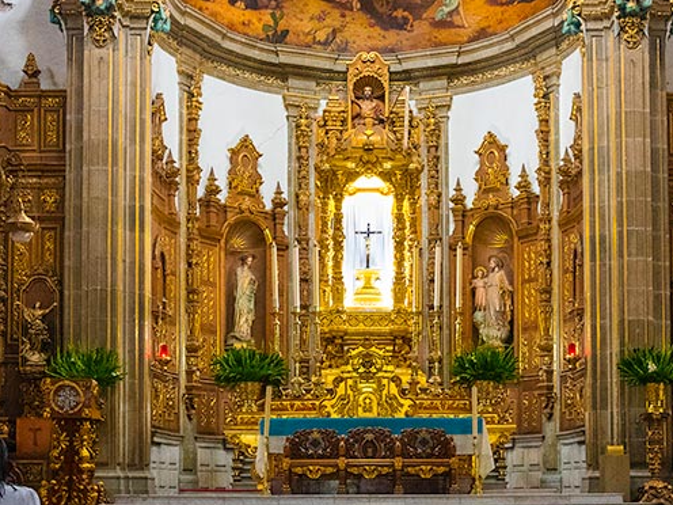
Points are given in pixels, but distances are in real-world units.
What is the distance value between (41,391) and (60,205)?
339 cm

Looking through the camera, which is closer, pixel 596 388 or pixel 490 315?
pixel 596 388

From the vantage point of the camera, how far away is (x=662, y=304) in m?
25.5

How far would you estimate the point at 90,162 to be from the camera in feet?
84.5

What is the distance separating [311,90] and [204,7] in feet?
8.84

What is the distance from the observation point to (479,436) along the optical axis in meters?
24.3

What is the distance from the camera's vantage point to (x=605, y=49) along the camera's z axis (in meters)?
25.8

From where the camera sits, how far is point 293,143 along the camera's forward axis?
1239 inches

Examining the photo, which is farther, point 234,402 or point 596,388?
point 234,402

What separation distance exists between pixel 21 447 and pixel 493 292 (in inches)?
382

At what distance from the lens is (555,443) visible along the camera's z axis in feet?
91.9

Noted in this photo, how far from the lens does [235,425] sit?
28.9 metres

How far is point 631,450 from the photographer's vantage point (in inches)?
963

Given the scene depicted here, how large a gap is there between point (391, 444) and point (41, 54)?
9.56 m

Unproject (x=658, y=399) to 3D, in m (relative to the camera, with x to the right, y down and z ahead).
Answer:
(4.34, 1.98, 23.31)

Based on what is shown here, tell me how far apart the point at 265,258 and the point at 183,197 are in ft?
7.60

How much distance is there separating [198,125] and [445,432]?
27.1 ft

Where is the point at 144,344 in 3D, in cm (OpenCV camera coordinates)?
(-287, 137, 2606)

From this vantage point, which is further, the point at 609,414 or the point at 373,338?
the point at 373,338

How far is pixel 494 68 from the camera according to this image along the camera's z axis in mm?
30941

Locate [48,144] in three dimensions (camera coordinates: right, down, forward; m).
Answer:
(-4.58, -1.72, 27.50)
